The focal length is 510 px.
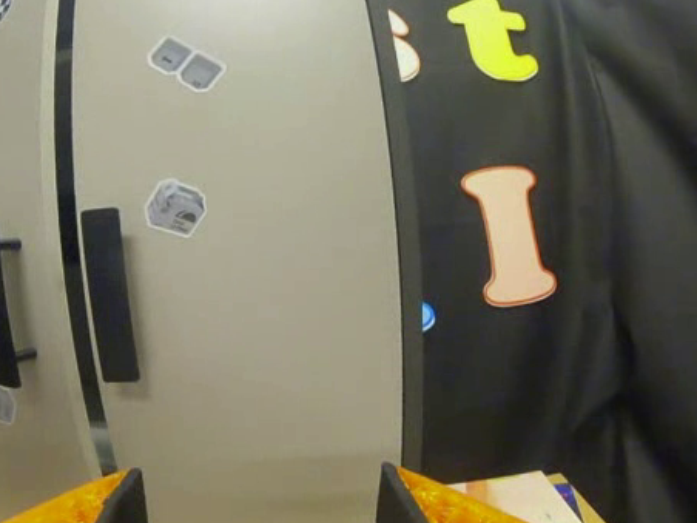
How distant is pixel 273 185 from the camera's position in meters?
0.36

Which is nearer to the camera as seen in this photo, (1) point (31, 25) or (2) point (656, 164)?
(1) point (31, 25)

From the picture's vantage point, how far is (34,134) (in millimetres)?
333

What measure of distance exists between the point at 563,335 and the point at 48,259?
102.2cm

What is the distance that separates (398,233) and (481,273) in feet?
2.18

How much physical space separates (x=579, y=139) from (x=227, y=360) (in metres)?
1.04

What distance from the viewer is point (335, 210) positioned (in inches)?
14.57

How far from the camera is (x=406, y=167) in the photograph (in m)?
0.38

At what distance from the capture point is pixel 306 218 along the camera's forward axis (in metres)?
0.37

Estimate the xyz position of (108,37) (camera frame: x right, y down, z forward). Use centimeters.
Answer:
(-19.1, -21.5, 33.5)

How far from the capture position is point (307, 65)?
1.174 feet

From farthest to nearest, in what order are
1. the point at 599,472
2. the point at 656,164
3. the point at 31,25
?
the point at 599,472 > the point at 656,164 > the point at 31,25

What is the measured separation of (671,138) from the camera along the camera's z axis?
82.2 cm

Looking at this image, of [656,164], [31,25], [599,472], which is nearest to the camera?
[31,25]

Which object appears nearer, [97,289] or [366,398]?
[97,289]

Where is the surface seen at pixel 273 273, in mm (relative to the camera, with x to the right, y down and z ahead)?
(-56, 11, 365)

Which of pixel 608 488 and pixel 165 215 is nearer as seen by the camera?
pixel 165 215

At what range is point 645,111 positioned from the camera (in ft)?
2.90

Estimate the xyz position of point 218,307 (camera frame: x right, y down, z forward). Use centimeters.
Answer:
(-9.8, 4.0, 36.1)

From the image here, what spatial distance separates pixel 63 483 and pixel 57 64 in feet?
1.45

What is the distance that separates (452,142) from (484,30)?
0.38 metres

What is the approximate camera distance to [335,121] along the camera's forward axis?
1.199 ft

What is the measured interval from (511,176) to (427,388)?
0.54m
